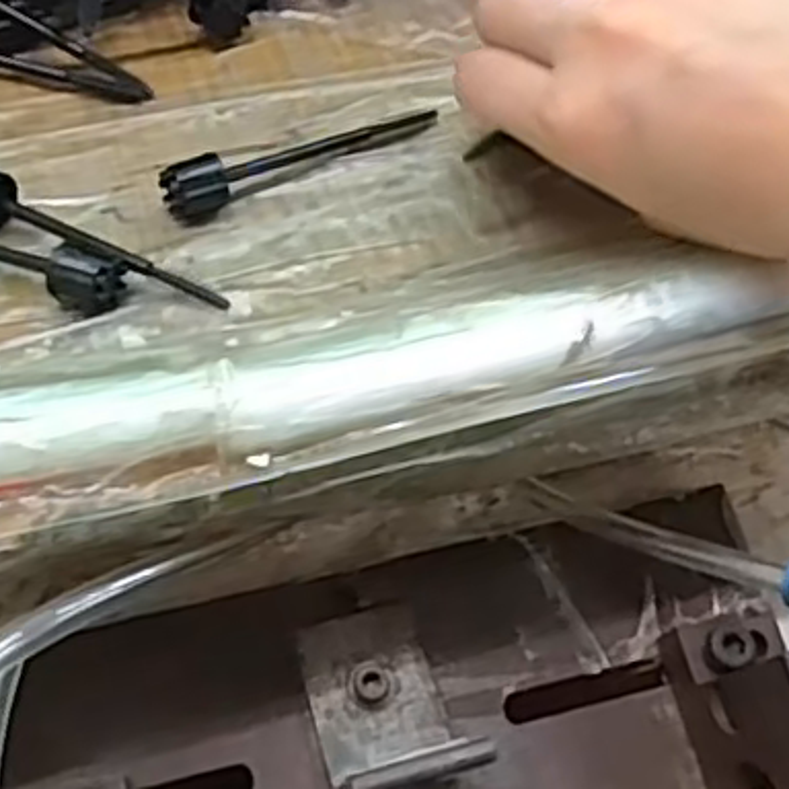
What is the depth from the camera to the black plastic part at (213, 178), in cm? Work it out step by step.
Edge pixels: (163, 200), (438, 115)
Actual span parallel to the image plane ≈ 8.3 cm
Apparent span = √((438 − 163)² + (200 − 115)²) = 288 px
Focal length ≈ 1160 px
Distance = focal length × actual span ÷ apparent span = 1160 × 8.3 ÷ 288 = 33.4 cm
